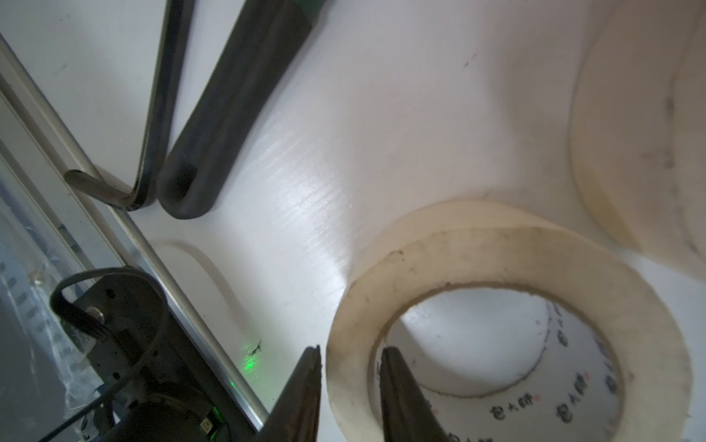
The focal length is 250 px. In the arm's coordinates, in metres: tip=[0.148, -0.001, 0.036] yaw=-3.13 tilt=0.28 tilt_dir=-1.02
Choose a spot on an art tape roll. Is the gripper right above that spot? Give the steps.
Art tape roll: at (606, 385)
Going straight down, the gripper lands at: (351, 359)
Error right in the picture ≈ 0.084 m
Error up in the picture ≈ 0.003 m
Picture right, in the arm's axes = (cos(yaw), sin(yaw)) = (cos(-3.13), sin(-3.13)) = (-1.000, -0.012)
Picture up, in the arm's axes = (-sin(yaw), cos(yaw)) = (0.012, -1.000)
Move = error right * picture right + error up * picture up = 0.084 * (-1.000, -0.012) + 0.003 * (0.012, -1.000) = (-0.084, -0.004) m
New position = tip + move = (0.148, -0.001) + (-0.084, -0.004) = (0.064, -0.005) m
Distance to move = sqrt((-0.084)^2 + (-0.004)^2) = 0.084 m
Lined up (within 0.02 m)? 0.084 >= 0.02, so no
